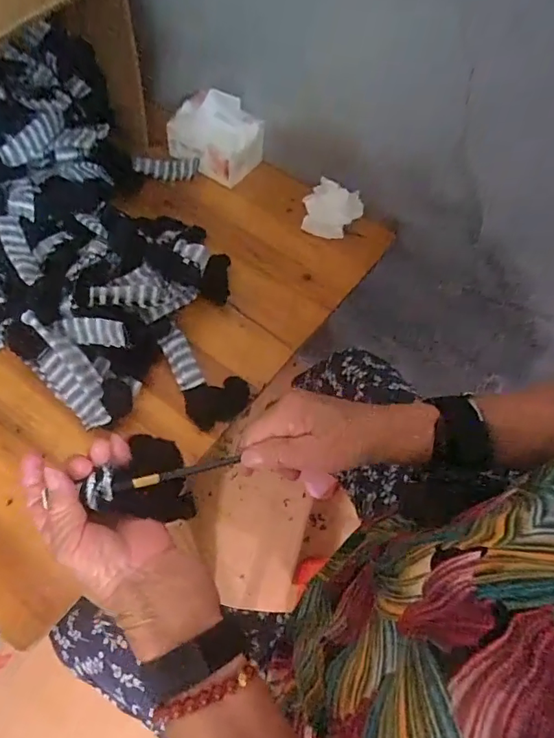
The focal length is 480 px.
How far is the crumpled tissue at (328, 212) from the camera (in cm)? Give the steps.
Edge pixels: (303, 206), (364, 206)
Physical size: about 9.1 cm
Size in the image = 364 - 303 = 61 px
Distance = focal length * physical size / size in the image = 480 * 9.1 / 61 = 71.6 cm
